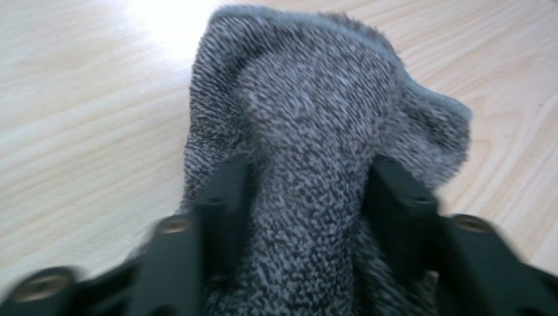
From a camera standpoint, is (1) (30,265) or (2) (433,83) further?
(2) (433,83)

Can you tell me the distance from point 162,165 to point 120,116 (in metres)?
0.036

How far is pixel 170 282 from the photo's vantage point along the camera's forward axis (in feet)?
0.167

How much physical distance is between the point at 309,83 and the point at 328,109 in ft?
0.036

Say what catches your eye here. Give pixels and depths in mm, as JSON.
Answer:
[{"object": "cloth", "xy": [309, 132], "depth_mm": 87}]

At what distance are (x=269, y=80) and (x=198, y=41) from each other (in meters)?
0.107

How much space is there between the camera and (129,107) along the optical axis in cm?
14.6

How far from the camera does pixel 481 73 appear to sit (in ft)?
0.653

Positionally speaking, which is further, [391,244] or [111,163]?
[111,163]

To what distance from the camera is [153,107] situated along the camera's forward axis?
0.148 metres

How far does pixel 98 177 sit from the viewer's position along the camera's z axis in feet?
0.413

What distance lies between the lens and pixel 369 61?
96mm

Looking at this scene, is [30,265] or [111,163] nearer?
[30,265]

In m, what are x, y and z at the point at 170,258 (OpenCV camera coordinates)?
(-0.022, 0.020, 0.057)

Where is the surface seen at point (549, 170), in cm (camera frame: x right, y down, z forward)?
(15.4, 0.7, 16.1)

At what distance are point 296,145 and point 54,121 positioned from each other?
0.125 meters

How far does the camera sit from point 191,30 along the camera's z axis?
0.595ft

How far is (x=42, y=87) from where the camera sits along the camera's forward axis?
0.145 m
